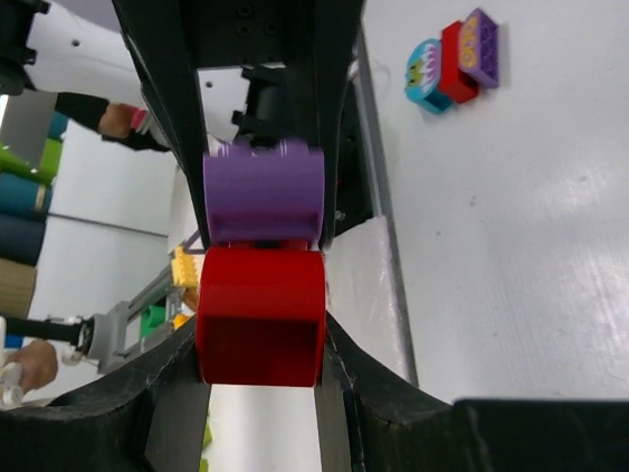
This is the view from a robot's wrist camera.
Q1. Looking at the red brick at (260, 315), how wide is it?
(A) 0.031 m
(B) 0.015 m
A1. A

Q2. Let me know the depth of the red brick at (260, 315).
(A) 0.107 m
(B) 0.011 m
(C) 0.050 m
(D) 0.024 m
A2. A

